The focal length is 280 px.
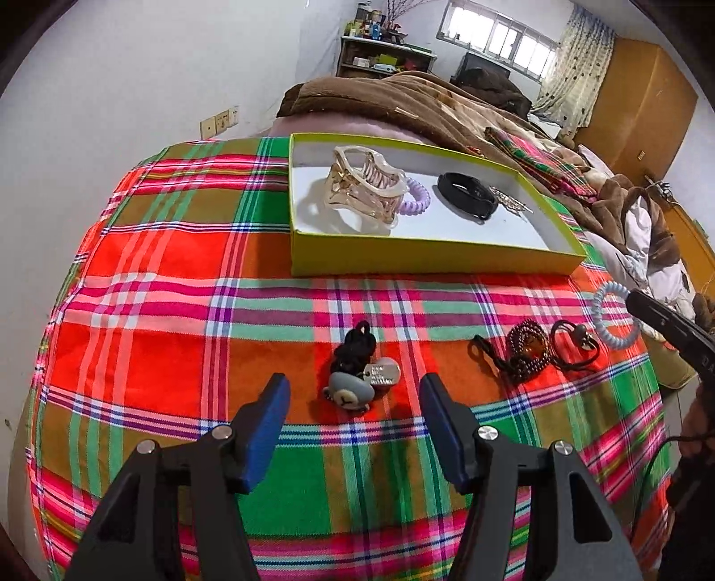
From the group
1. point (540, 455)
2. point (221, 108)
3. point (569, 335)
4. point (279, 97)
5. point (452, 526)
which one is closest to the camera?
point (540, 455)

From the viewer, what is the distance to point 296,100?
1.212 ft

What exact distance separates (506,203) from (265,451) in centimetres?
32.6

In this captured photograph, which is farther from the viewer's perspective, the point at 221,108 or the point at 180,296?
the point at 221,108

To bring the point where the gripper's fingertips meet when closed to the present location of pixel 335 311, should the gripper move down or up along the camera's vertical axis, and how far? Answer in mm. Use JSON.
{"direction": "up", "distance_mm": 33}

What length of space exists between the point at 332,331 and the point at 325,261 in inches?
1.55

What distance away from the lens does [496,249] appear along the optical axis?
0.17 meters

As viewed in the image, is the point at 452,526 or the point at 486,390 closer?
the point at 452,526

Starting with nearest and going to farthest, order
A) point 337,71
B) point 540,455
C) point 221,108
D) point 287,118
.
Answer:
point 540,455, point 287,118, point 221,108, point 337,71

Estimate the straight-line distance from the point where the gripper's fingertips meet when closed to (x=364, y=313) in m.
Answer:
0.04

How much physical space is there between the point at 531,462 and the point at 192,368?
0.14 metres

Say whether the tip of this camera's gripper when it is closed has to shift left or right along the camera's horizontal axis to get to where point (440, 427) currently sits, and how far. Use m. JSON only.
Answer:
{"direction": "right", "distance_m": 0.031}

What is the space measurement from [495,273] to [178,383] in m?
0.22

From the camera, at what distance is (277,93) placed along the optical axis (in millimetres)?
1108

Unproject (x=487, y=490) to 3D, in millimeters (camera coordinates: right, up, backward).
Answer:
(34, -46, -52)

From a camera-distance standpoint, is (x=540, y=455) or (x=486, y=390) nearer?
(x=540, y=455)

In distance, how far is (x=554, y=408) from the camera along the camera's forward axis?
13.6 cm

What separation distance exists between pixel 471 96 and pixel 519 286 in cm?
171.1

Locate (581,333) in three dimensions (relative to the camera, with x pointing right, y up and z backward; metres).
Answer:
(0.191, -0.021, -0.171)

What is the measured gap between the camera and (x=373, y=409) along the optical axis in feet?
0.41

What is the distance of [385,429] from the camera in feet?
0.39

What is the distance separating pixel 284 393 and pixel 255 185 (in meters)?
0.18

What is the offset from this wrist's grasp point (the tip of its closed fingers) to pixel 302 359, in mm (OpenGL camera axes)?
(-24, 10, -1)

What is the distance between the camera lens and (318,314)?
0.478 feet

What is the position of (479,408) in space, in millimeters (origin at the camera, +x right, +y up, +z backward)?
(69, -55, -132)

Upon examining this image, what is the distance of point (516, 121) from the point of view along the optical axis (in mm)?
1162

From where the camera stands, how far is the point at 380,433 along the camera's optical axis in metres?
0.12
